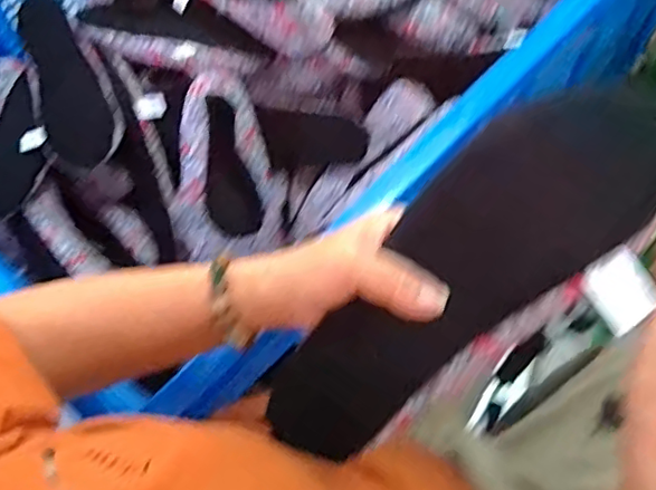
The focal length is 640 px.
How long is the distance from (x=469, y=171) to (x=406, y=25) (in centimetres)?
51.6

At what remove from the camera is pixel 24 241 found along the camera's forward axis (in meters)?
0.798

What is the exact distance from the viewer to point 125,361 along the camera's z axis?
398 millimetres

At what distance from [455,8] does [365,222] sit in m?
0.537

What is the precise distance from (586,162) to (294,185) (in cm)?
53.2

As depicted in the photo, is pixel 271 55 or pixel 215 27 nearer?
pixel 271 55

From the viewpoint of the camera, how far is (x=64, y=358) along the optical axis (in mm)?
386

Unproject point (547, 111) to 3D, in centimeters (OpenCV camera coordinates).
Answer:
(10.8, -6.6, 31.5)

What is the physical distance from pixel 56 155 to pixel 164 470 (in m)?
0.621

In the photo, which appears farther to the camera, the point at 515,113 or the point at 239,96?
the point at 239,96

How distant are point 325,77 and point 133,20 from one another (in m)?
0.272

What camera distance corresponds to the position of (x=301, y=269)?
0.369 metres

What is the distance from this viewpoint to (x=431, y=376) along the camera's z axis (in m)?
0.345

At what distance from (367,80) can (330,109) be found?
0.218 feet

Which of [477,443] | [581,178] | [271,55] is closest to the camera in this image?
[581,178]

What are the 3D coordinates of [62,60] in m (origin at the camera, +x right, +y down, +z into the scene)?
(-0.334, -0.232, 0.799)

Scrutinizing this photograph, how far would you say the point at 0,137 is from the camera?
30.51 inches

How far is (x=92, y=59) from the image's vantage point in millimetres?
791

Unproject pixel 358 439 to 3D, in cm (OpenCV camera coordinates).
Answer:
(1.7, 11.0, 36.2)

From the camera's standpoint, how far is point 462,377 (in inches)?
13.58

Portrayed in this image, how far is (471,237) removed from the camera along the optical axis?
335 millimetres

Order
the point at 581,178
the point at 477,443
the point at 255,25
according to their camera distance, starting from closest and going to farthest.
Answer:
1. the point at 581,178
2. the point at 477,443
3. the point at 255,25

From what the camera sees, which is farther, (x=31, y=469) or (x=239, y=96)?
(x=239, y=96)
